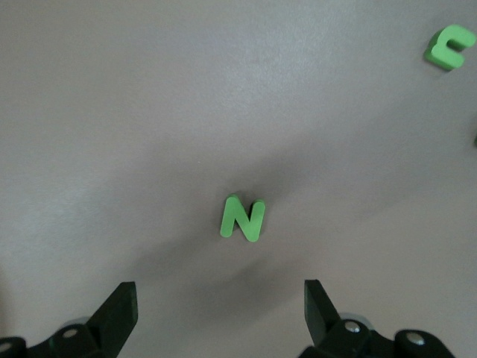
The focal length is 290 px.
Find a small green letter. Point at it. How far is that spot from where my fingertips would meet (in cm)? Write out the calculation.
Where the fingertips would meet: at (221, 285), depth ≈ 16.4 cm
Small green letter: at (234, 212), depth ≈ 21.6 cm
Forward = object depth − fingertip depth = 21.6 − 16.4 = 5.2 cm
Right of the fingertips ≈ 0.7 cm
Down from the fingertips ≈ -3.5 cm
Distance = √(forward² + right² + down²) = √(5.2² + 0.7² + (-3.5)²) = 6.3 cm
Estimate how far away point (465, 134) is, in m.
0.211
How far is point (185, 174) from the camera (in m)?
0.215
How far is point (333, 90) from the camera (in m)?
0.205
